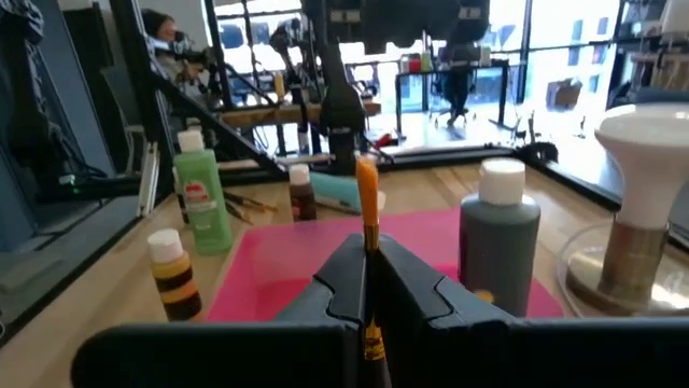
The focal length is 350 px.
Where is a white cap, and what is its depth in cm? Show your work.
Pixel: (503, 171)
Endpoints: (502, 158), (502, 205)
Size in pixels = 205 - 158 = 47 px
Physical size ≈ 3.1 cm
Distance from the camera = focal length × physical size / size in pixels = 350 × 3.1 / 47 = 23.1 cm
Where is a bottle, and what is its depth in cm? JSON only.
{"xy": [501, 213], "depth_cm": 21.5}
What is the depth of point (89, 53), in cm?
311.4
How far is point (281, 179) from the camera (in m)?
0.727
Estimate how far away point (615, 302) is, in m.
0.306
